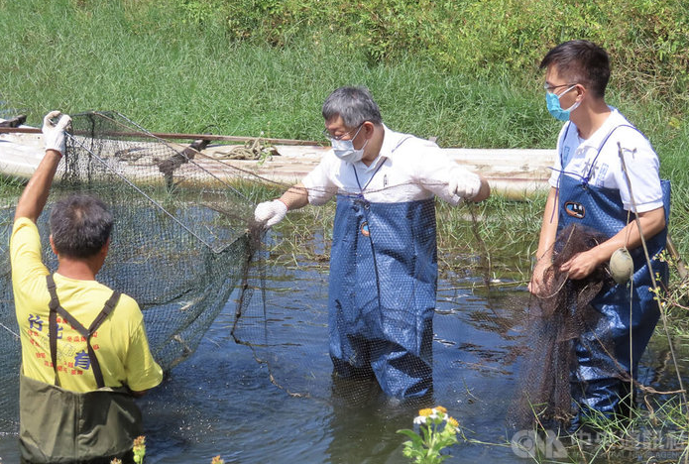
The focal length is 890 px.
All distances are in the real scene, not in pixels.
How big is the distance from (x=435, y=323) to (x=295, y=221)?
208 cm

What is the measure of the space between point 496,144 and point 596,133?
511 cm

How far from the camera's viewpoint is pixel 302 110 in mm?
9294

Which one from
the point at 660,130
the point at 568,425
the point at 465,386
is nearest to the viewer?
the point at 568,425

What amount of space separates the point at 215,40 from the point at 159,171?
627 centimetres

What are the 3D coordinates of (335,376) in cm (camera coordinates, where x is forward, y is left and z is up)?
(493, 5, -79)

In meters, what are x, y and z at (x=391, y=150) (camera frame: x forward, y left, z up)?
(4.15, -0.22, 0.38)

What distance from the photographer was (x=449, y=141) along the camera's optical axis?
885 centimetres

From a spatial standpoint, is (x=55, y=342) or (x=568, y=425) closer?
(x=55, y=342)

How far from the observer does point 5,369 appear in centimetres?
425

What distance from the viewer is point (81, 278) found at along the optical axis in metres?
3.40

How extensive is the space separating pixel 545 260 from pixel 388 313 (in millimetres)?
776

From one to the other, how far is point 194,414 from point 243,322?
84 centimetres

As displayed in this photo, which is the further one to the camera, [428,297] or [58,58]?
[58,58]

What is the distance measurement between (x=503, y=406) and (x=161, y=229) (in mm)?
2028

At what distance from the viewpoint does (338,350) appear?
4.51 m

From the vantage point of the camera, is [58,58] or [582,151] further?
[58,58]

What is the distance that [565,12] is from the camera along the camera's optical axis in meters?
9.48

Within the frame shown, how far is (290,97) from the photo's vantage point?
380 inches

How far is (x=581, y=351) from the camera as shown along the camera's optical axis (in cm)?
394

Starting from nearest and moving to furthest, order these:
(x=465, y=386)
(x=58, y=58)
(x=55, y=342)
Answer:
(x=55, y=342) < (x=465, y=386) < (x=58, y=58)

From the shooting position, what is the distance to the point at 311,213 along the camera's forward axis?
762 centimetres

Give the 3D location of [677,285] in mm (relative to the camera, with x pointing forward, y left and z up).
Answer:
(5149, -1913, -305)
